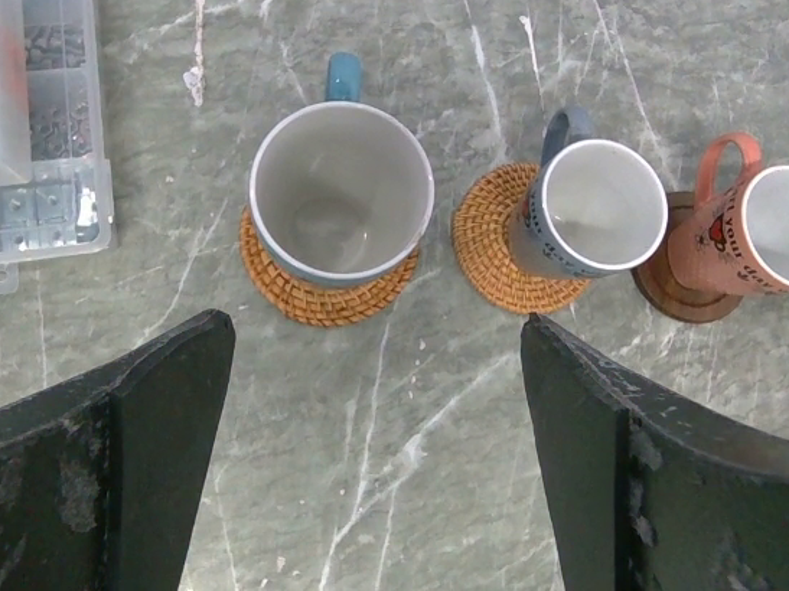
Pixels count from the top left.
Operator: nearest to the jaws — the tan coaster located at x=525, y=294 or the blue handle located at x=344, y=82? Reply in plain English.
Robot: In the comparison of the tan coaster located at x=525, y=294 and the blue handle located at x=344, y=82, the gripper's nearest is the blue handle.
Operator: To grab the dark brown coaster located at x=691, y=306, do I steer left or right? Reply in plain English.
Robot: With respect to the fingers, the dark brown coaster located at x=691, y=306 is located on the right.
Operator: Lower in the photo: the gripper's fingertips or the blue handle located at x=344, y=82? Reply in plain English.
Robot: The gripper's fingertips are lower in the photo.
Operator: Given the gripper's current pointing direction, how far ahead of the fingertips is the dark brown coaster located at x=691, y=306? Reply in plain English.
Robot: In the gripper's forward direction, the gap from the tips to the dark brown coaster located at x=691, y=306 measures 15.0 cm.
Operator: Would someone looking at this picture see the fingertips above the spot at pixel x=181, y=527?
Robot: Yes.
